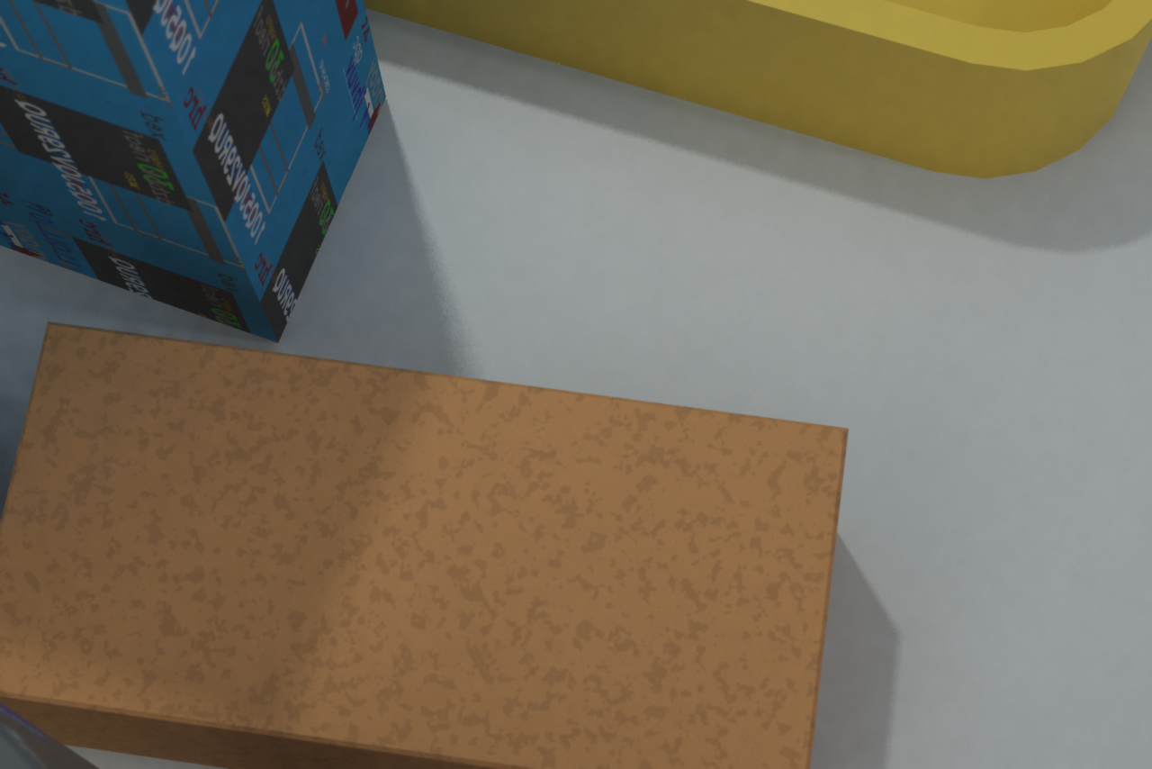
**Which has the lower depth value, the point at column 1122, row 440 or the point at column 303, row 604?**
point at column 303, row 604

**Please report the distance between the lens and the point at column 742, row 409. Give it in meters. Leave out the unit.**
0.451

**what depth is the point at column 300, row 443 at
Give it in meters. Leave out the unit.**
0.393

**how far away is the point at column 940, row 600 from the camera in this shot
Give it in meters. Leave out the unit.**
0.438

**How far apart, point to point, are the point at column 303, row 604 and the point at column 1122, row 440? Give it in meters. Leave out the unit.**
0.171

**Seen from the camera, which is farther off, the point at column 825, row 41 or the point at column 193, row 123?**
point at column 825, row 41

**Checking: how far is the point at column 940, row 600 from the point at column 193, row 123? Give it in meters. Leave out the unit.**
0.176

